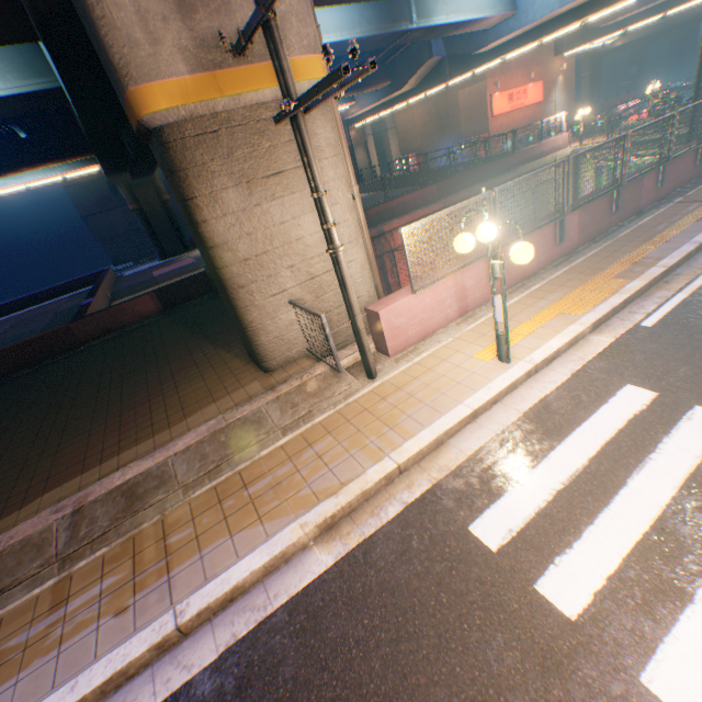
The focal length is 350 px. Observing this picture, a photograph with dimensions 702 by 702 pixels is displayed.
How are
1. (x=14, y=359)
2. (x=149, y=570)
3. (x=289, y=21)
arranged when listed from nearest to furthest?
(x=149, y=570) < (x=289, y=21) < (x=14, y=359)

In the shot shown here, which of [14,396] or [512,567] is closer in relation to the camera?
[512,567]

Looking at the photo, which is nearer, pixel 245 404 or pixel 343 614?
pixel 343 614

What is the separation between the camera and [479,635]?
2.94 meters

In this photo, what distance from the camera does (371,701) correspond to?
2.77 meters

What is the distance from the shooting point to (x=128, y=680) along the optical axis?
11.0 ft

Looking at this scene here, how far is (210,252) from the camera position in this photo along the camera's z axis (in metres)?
6.12

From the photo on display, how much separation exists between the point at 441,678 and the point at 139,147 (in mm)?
19777

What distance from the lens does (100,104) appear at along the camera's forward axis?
1098 centimetres

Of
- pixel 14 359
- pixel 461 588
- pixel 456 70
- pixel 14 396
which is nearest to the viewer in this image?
pixel 461 588

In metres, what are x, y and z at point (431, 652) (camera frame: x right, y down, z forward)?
(0.67, 2.51, 2.93)

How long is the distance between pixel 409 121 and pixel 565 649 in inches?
1697

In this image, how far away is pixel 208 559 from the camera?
4.02 meters

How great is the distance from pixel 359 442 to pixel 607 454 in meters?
2.99

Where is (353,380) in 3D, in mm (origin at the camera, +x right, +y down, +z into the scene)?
(49, 522, 6301)

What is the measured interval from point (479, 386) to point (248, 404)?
12.9 ft

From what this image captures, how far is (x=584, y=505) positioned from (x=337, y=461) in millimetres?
2853

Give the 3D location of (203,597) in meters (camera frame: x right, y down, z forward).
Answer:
(-1.53, 2.56, 3.65)

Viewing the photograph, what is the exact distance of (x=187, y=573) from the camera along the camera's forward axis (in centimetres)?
395

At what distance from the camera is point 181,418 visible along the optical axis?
6594 millimetres

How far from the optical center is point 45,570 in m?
4.46

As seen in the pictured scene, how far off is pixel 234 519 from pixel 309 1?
8335 mm
